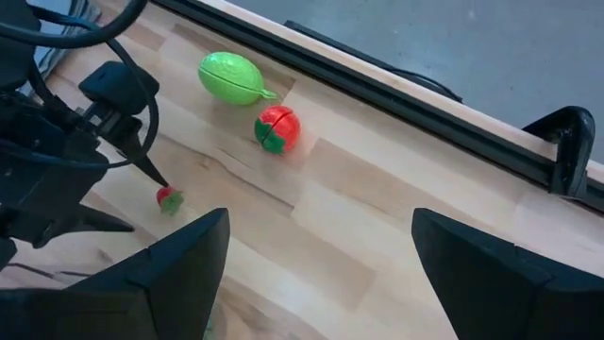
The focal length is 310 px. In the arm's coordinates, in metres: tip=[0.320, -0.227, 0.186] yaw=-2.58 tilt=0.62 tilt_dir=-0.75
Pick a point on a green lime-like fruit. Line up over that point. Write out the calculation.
Green lime-like fruit: pixel (229, 75)
Spot straight below the gripper: (348, 235)
Offset right in the picture ≈ -0.107 m
Offset up in the picture ≈ 0.150 m
Picture right, in the arm's axes = (cos(yaw), sin(yaw)) = (cos(-2.58), sin(-2.58)) = (-0.846, -0.533)
Picture up, in the arm's axes = (-sin(yaw), cos(yaw)) = (0.533, -0.846)
Move = offset right × picture right + offset up × picture up = -0.107 × (-0.846, -0.533) + 0.150 × (0.533, -0.846) = (0.170, -0.070) m
Goal = tip + move = (0.320, -0.227) + (0.170, -0.070) = (0.490, -0.297) m
Length of the move = √(0.170² + (-0.070)²) = 0.184 m
Already lined up (within 0.02 m)? 0.184 ≥ 0.02, so no
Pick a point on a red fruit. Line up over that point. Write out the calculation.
Red fruit: pixel (277, 122)
Spot straight below the gripper: (348, 235)
Offset right in the picture ≈ -0.060 m
Offset up in the picture ≈ 0.100 m
Picture right, in the arm's axes = (cos(yaw), sin(yaw)) = (cos(-2.58), sin(-2.58)) = (-0.846, -0.533)
Picture up, in the arm's axes = (-sin(yaw), cos(yaw)) = (0.533, -0.846)
Move = offset right × picture right + offset up × picture up = -0.060 × (-0.846, -0.533) + 0.100 × (0.533, -0.846) = (0.104, -0.053) m
Goal = tip + move = (0.320, -0.227) + (0.104, -0.053) = (0.424, -0.280) m
Length of the move = √(0.104² + (-0.053)²) = 0.117 m
Already lined up (within 0.02 m)? 0.117 ≥ 0.02, so no
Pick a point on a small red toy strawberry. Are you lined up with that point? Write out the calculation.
Small red toy strawberry: pixel (168, 196)
Spot straight below the gripper: (348, 235)
Offset right in the picture ≈ -0.177 m
Offset up in the picture ≈ 0.037 m
Picture right, in the arm's axes = (cos(yaw), sin(yaw)) = (cos(-2.58), sin(-2.58)) = (-0.846, -0.533)
Picture up, in the arm's axes = (-sin(yaw), cos(yaw)) = (0.533, -0.846)
Move = offset right × picture right + offset up × picture up = -0.177 × (-0.846, -0.533) + 0.037 × (0.533, -0.846) = (0.169, 0.063) m
Goal = tip + move = (0.320, -0.227) + (0.169, 0.063) = (0.489, -0.164) m
Length of the move = √(0.169² + 0.063²) = 0.180 m
Lined up (within 0.02 m)? 0.180 ≥ 0.02, so no
